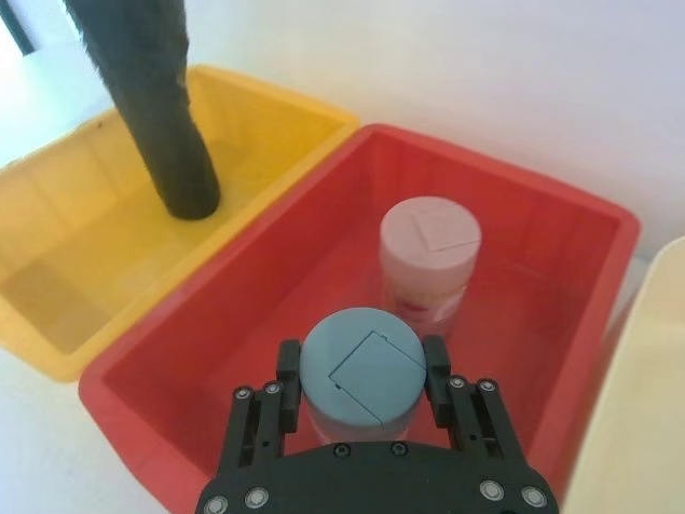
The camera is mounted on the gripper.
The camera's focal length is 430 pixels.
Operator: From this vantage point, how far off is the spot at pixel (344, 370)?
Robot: Approximately 0.152 m.
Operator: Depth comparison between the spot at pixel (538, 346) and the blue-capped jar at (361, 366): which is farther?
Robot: The spot at pixel (538, 346) is further away.
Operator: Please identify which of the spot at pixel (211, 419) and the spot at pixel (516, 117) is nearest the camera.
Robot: The spot at pixel (211, 419), it seems.
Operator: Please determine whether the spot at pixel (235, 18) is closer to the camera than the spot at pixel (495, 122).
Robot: No.
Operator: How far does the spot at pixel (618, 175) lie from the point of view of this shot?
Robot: Roughly 0.300 m from the viewpoint.
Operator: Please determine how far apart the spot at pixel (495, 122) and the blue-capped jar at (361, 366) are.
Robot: Roughly 0.257 m.
